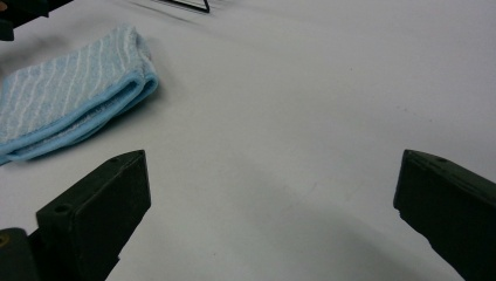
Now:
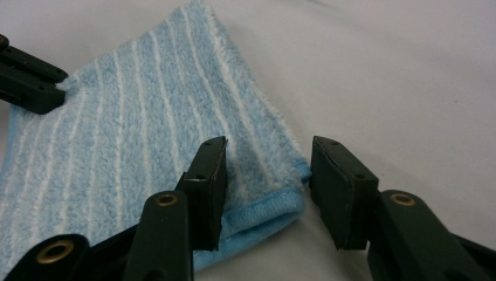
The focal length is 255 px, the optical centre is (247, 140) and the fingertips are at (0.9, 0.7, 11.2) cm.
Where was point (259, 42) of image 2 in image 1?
[161, 44]
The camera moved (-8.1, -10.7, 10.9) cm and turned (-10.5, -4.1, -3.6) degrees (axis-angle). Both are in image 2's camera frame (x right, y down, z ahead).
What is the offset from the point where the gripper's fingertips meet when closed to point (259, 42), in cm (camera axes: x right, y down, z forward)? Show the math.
Match in image 1: (161, 44)
Lens distortion: small
Corrected for the turn = (161, 44) rotated by (10.5, 4.1, 3.6) degrees = (182, -16)
Shift in x = 182 − 259 = -77 px
Pixels from centre = 182 − 247 = -65 px
Depth = (focal length × move right − pixels from centre × move ahead) / shift = (255 × (-8.1) − (-65) × 10.9) / (-77) = (-2065.5 − (-708.5)) / (-77) = -1357 / (-77) = 17.6 cm
Right of the camera = (x − centre x) × depth / focal length = (259 − 247) × 17.6 / 255 = 0.8 cm
Down from the camera = (y − centre y) × depth / focal length = (42 − 140) × 17.6 / 255 = -6.8 cm
Offset = (right, down, depth) − fingertips = (0.8, -6.8, 17.6) − (0.9, 0.7, 11.2) = (-0.1, -7.5, 6.4) cm
Would closing now pinch that exact spot? no
